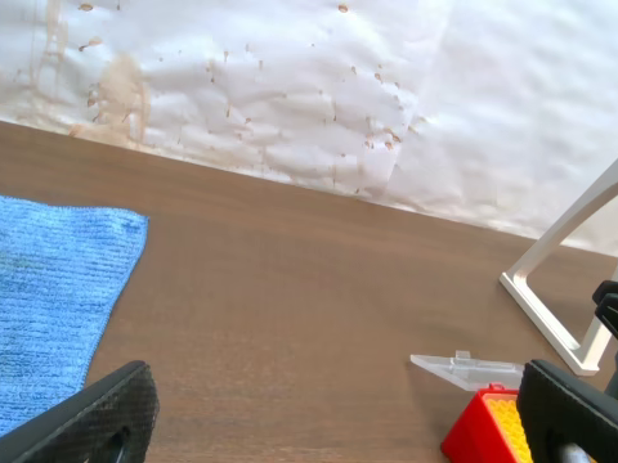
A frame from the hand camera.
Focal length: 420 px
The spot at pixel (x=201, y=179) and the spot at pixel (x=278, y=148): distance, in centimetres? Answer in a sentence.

I'd say 12.1 centimetres.

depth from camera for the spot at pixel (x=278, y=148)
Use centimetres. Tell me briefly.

About 60.9 centimetres from the camera.

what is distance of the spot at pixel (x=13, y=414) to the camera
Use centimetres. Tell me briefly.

Somewhere near 24.0 centimetres.

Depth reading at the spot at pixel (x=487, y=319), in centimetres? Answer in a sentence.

It's about 47.0 centimetres away.

